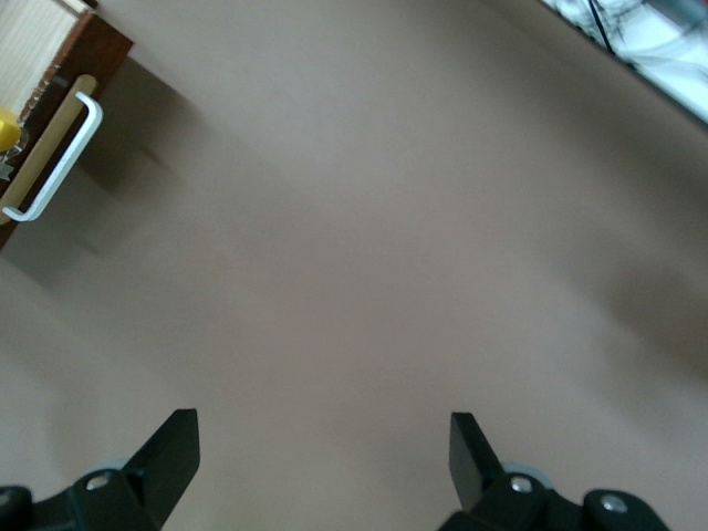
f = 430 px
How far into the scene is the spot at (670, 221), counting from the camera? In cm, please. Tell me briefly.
From the viewpoint of this photo, the spot at (670, 221) is 56.5 cm away.
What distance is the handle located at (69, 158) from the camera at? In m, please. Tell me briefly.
The handle located at (69, 158) has a depth from the camera of 0.484 m.
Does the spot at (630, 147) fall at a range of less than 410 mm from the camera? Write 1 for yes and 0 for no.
0
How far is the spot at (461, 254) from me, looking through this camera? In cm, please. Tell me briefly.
In camera coordinates, the spot at (461, 254) has a depth of 59.3 cm.
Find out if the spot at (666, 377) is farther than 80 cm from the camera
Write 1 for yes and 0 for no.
0
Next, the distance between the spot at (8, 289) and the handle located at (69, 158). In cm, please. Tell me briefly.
The spot at (8, 289) and the handle located at (69, 158) are 31.7 cm apart.
